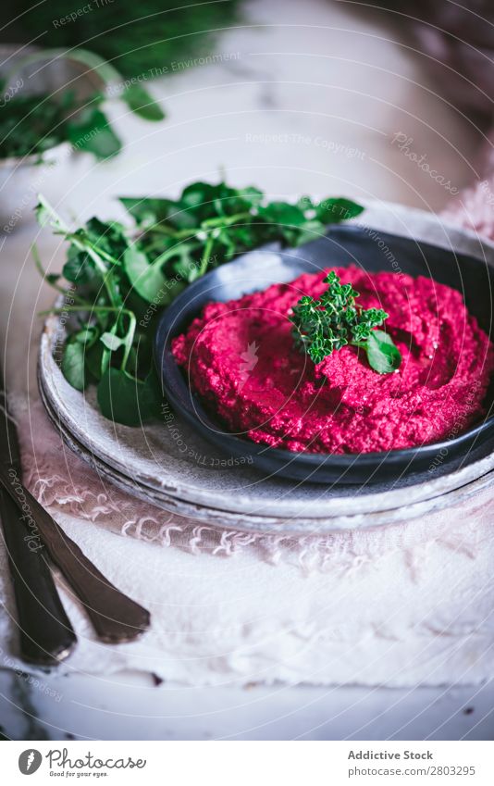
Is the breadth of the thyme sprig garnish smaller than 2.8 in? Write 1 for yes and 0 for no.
1
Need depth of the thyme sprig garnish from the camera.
It's about 18.3 in away.
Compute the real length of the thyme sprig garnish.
Estimated 2.0 in.
